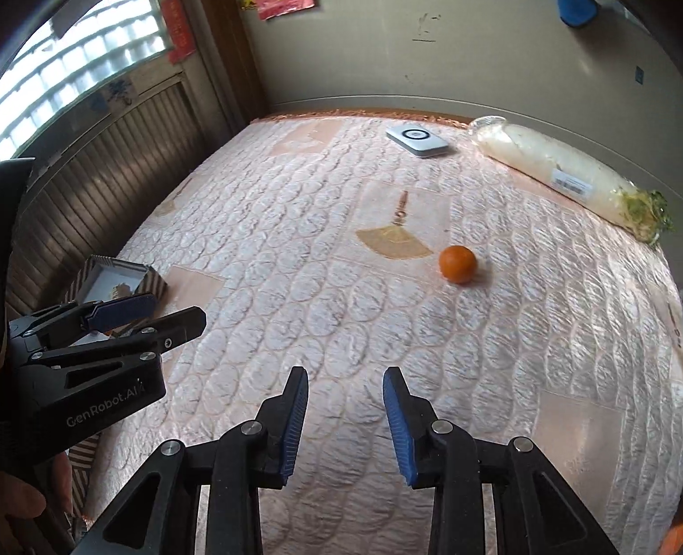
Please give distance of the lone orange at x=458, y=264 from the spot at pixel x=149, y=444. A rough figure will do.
My estimate is 31 cm.
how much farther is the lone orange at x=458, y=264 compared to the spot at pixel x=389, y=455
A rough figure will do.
The lone orange at x=458, y=264 sits 6 cm further back.
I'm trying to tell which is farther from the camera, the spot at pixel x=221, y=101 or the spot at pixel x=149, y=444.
The spot at pixel x=221, y=101.
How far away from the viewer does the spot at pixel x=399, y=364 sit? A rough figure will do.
That's 19 cm.
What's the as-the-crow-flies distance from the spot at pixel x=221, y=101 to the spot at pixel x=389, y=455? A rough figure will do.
Just about 84 cm.
